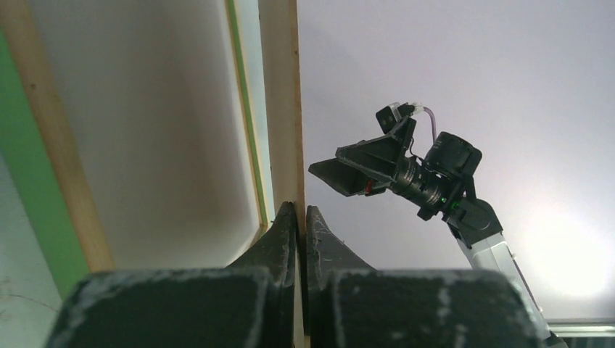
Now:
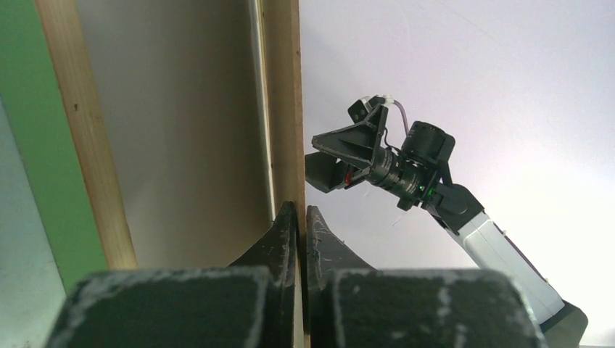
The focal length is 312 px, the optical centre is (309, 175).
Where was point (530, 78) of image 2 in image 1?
[502, 62]
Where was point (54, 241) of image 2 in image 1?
[25, 198]
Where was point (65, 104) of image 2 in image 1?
[25, 86]
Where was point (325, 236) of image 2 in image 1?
on the gripper
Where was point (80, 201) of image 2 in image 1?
[44, 164]
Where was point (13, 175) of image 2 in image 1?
out of view
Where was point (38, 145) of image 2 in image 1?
[5, 119]
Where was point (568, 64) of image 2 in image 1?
[537, 47]
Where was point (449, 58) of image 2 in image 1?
[422, 47]
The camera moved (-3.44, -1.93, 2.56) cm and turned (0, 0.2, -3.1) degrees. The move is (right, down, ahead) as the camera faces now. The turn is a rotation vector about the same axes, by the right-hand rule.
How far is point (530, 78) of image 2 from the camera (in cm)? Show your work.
Same point in image 1: (502, 62)
Lens distortion: small
Corrected for the turn = (502, 62) rotated by (0, -0.2, 3.1) degrees = (506, 73)
Disparity in x = 506 − 530 = -24 px
Pixels from centre = 506 − 309 = 197 px
Depth = (focal length × move right − pixels from centre × move ahead) ÷ disparity = (312 × (-3.44) − 197 × 2.56) ÷ (-24) = (-1073.28 − 504.32) ÷ (-24) = -1577.6 ÷ (-24) = 65.7 cm
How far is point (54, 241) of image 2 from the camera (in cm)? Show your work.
Same point in image 1: (25, 198)
Lens distortion: small
Corrected for the turn = (25, 198) rotated by (0, -0.2, 3.1) degrees = (22, 183)
Disparity in y = 183 − 241 = -58 px
Pixels from centre = 183 − 175 = 8 px
Depth = (focal length × move down − pixels from centre × move ahead) ÷ disparity = (312 × (-1.93) − 8 × 2.56) ÷ (-58) = (-602.16 − 20.48) ÷ (-58) = -622.64 ÷ (-58) = 10.7 cm
